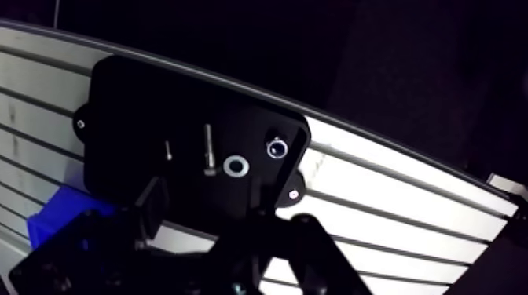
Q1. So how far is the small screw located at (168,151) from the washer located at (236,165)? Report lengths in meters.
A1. approximately 0.065 m

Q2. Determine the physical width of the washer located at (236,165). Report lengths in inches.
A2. approximately 1.0 in

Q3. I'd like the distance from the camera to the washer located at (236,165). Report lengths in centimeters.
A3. approximately 28.1 cm

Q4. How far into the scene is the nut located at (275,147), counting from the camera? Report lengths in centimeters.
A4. approximately 26.4 cm

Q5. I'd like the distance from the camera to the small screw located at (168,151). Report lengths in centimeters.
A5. approximately 27.0 cm

